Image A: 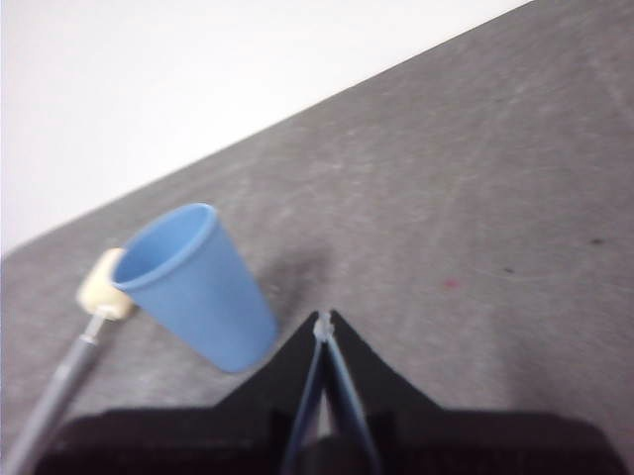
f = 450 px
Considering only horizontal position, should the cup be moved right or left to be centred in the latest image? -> right
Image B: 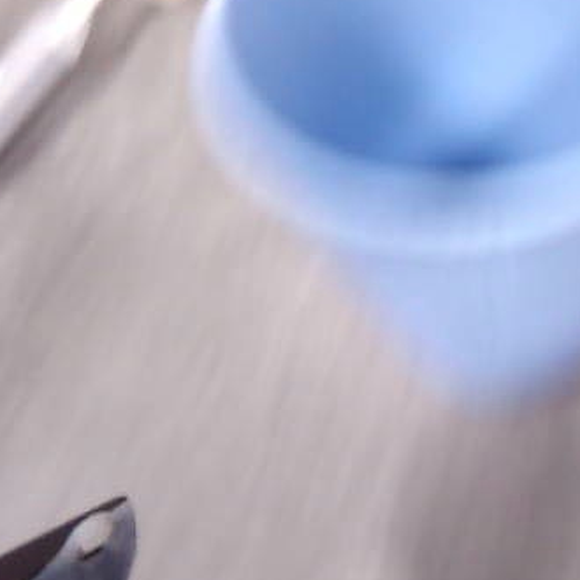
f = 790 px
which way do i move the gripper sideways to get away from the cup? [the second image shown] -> left
